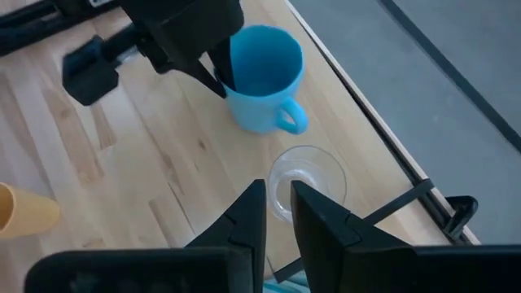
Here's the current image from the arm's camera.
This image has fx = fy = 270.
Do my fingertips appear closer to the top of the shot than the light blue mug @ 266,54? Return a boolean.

false

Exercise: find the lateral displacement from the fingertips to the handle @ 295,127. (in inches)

1.0 inches to the right

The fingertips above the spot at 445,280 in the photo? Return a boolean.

true

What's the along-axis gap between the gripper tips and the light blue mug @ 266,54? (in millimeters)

~207 millimeters

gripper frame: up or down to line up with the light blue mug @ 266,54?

up

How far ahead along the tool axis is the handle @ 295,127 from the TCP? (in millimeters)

~156 millimeters

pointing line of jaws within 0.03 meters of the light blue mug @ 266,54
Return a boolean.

false

